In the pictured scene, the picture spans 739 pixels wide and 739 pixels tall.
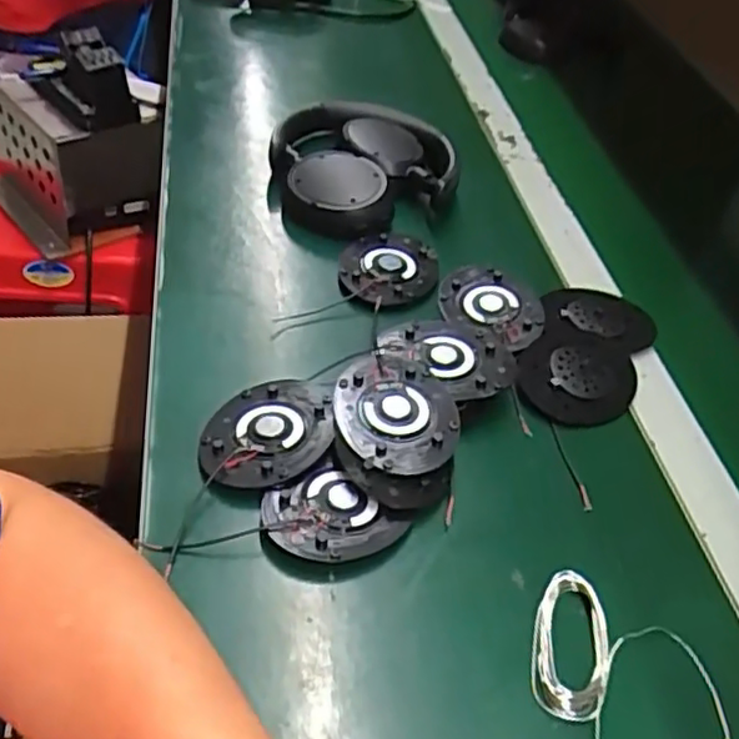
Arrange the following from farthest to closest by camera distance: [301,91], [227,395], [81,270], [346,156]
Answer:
[81,270] → [301,91] → [346,156] → [227,395]

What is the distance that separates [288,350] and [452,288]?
5.12 inches

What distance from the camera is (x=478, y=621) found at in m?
0.36

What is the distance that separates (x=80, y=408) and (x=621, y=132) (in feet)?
2.68

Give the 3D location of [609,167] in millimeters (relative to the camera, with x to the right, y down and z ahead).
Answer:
(372, -312, 1162)

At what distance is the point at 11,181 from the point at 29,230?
0.08 meters

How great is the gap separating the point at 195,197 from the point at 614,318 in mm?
322

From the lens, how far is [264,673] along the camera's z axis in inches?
12.84

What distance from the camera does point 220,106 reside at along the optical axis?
0.65 metres

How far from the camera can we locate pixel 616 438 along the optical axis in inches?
18.03

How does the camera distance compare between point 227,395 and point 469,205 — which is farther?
point 469,205

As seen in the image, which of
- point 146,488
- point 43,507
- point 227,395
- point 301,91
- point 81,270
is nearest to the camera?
point 43,507

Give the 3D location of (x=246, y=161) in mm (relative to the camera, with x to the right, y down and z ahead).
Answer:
(-97, -164, 591)

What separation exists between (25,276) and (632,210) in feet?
2.88

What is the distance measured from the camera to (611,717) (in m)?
0.33

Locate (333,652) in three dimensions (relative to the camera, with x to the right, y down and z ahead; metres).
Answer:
(-0.016, 0.129, 0.342)

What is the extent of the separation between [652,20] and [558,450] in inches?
27.39

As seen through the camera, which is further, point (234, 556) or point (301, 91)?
point (301, 91)

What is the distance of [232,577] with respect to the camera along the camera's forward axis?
1.202 ft

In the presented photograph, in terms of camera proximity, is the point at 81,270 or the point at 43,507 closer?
the point at 43,507

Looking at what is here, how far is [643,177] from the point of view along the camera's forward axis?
1.10 meters

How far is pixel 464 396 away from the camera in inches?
17.28

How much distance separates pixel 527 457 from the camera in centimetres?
43.5
